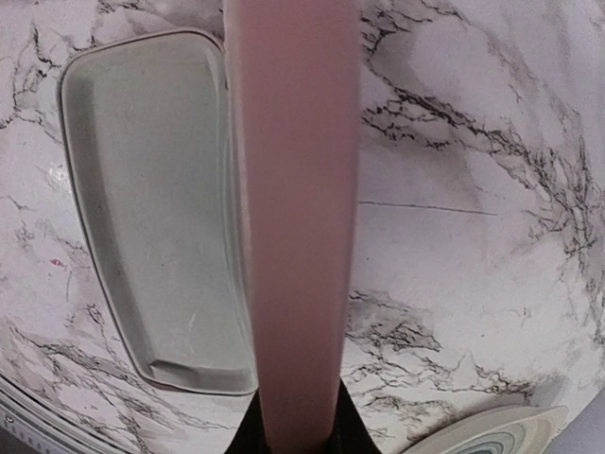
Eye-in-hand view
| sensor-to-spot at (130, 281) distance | 14.6 centimetres |
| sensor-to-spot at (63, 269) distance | 14.8 centimetres |
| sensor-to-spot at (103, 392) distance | 17.7 centimetres |
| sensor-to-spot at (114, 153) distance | 12.6 centimetres |
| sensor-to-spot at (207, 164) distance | 12.7 centimetres |
